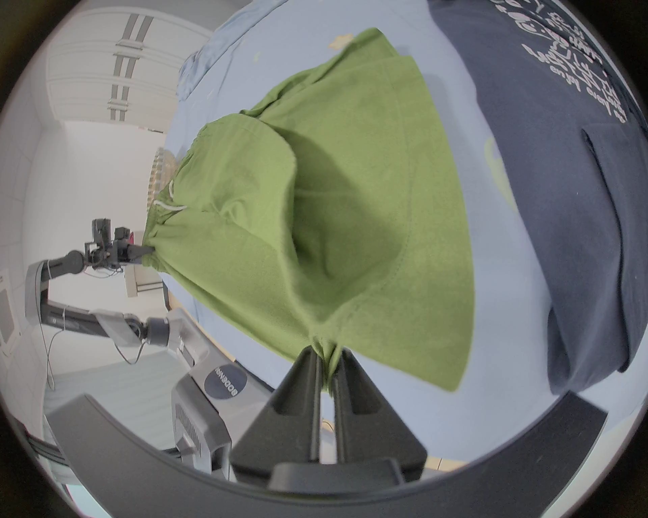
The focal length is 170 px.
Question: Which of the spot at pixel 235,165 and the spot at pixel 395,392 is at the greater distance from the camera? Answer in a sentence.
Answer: The spot at pixel 235,165 is the more distant one.

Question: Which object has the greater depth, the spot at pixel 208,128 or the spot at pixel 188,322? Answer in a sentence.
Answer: The spot at pixel 188,322 is further.

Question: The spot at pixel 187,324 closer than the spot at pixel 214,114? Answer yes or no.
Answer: No.

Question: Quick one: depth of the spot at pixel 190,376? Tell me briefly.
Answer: Close to 222 mm.

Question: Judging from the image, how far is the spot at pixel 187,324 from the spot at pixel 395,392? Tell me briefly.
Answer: Straight line: 457 mm.

